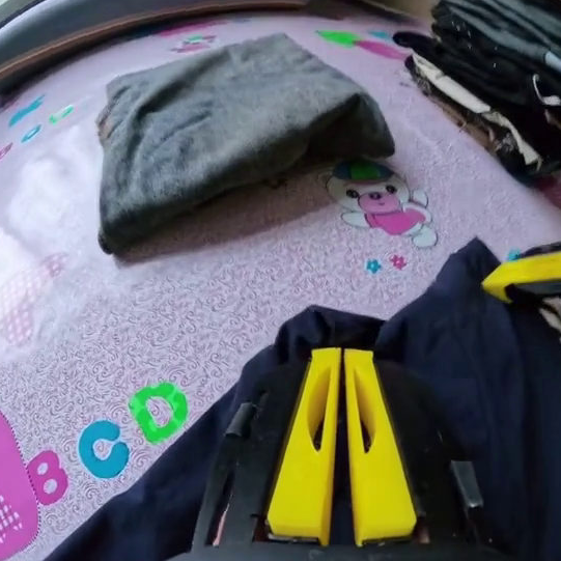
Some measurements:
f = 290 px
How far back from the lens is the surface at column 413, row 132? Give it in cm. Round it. I'd say 44 centimeters.
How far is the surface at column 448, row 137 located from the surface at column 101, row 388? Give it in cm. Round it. I'd say 61 centimeters.
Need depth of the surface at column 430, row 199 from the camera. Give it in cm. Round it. Maybe 35 centimeters.
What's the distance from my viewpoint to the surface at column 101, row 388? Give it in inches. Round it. Depth: 9 inches.
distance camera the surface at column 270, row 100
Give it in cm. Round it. I'd say 32 centimeters.
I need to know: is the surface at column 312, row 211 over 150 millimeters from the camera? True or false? True
